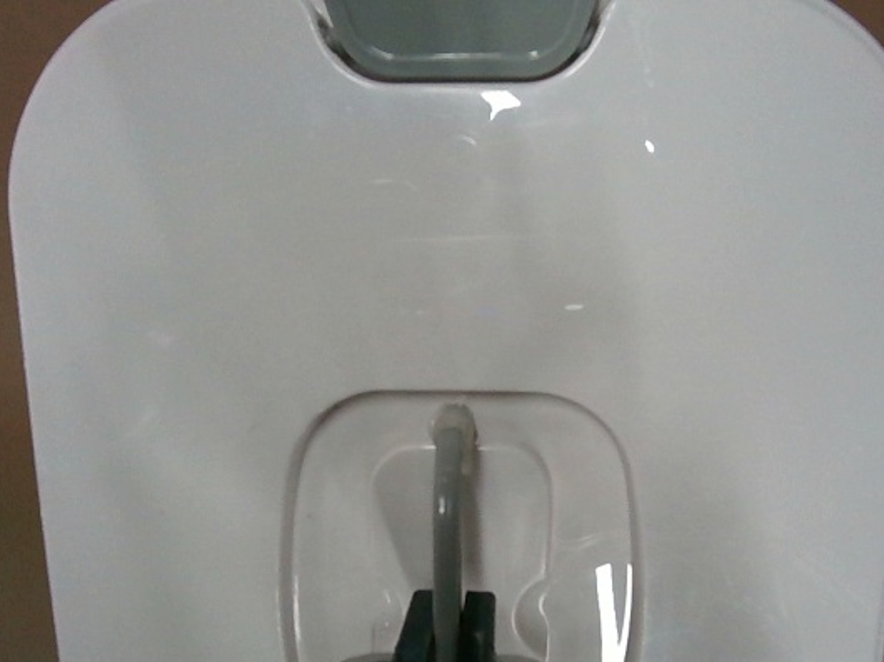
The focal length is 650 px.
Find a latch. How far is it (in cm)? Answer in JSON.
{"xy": [454, 44], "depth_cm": 15.2}
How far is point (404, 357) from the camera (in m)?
0.168
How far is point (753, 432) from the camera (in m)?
0.166
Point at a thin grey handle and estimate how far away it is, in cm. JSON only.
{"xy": [447, 501], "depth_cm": 16.1}
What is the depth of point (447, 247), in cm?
15.9
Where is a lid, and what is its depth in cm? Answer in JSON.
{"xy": [202, 334], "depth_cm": 17.0}
